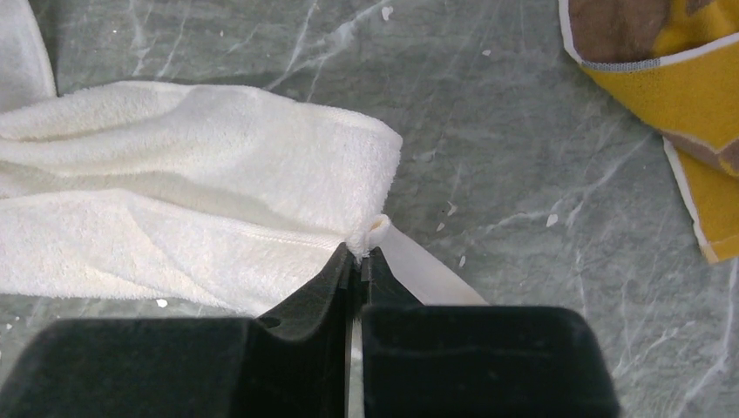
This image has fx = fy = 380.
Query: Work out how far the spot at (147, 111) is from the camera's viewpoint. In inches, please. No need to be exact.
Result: 10 in.
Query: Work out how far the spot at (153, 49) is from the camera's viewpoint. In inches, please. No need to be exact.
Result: 10 in.
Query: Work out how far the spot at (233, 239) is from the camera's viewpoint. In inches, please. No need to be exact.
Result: 9 in.
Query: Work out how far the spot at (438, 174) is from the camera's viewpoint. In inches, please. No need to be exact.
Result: 11 in.
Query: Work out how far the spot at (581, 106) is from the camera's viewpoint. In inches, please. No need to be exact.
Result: 11 in.
